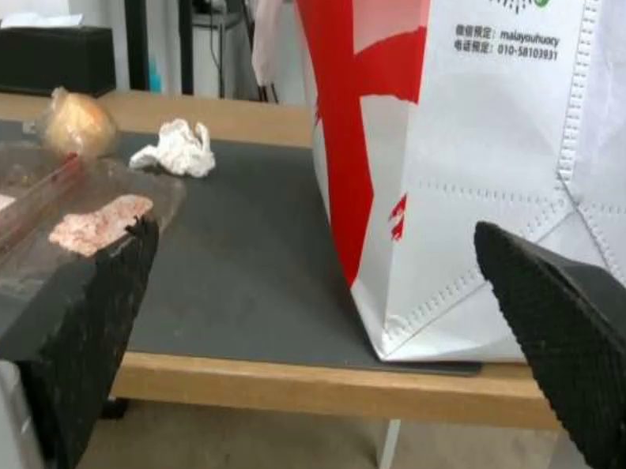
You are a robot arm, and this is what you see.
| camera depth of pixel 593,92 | 0.21 metres |
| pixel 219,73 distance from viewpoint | 1.94 metres |
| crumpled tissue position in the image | 177,149 |
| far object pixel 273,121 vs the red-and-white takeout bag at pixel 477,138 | pixel 273,121 |
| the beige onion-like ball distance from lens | 0.47 metres |
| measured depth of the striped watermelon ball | not in view |
